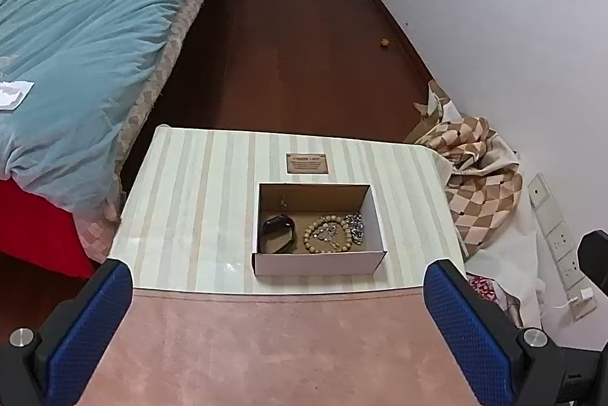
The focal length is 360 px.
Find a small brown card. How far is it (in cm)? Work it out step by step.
Pixel: (306, 163)
Endpoints: (286, 163), (326, 163)
Apparent size = 326 - 286 = 40 px
True size ~ 7.5 cm
Depth = focal length * true size / apparent size = 360 * 7.5 / 40 = 67.5 cm
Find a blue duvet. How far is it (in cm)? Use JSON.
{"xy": [11, 54], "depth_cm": 71.0}
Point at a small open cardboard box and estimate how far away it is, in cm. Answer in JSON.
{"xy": [319, 262], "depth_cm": 46.5}
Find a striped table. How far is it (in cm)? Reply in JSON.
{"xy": [185, 205], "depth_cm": 57.9}
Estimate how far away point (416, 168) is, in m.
0.660
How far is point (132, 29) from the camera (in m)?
0.773
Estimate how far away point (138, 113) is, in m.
0.771
